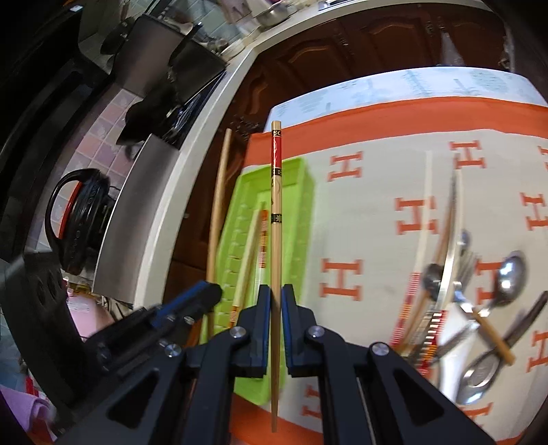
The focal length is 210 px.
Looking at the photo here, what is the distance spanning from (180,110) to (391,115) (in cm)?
67.6

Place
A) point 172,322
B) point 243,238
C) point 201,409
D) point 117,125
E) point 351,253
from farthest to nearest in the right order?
1. point 117,125
2. point 243,238
3. point 351,253
4. point 172,322
5. point 201,409

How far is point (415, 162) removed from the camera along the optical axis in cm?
20.1

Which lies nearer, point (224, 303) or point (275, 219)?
point (275, 219)

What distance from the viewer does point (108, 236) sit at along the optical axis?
11.64 inches

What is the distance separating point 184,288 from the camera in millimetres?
387

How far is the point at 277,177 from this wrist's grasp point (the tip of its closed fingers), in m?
0.07

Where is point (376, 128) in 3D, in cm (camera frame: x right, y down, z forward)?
(14.8, -15.6, 24.8)

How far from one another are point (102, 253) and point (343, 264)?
39.1cm

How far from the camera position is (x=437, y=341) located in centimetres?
12.6

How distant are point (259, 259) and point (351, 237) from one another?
0.13 meters

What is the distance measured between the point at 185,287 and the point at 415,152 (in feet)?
1.49

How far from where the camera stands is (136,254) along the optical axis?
344 millimetres

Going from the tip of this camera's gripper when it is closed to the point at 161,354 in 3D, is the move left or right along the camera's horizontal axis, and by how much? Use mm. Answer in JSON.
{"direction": "left", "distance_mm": 44}

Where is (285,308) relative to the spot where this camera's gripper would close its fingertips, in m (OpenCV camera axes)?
(0.004, 0.001, -0.027)

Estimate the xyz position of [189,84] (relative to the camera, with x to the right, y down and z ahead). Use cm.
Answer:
(-33.9, -60.5, 62.5)

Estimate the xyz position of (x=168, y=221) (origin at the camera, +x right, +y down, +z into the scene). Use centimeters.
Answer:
(-19.4, -2.7, 34.8)

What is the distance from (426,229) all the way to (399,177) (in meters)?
0.07

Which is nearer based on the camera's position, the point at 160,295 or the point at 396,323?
the point at 396,323

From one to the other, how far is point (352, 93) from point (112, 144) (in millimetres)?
927

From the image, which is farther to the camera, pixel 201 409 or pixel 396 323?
pixel 396 323

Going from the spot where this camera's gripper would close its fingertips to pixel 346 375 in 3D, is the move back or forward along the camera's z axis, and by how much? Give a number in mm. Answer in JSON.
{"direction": "back", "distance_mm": 76}

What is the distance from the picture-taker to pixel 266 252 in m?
0.29

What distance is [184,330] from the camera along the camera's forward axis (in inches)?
4.49

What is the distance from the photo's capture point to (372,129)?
252mm

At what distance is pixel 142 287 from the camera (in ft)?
1.03

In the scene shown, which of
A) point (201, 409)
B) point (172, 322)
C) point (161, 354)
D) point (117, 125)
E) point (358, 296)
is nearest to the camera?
point (201, 409)
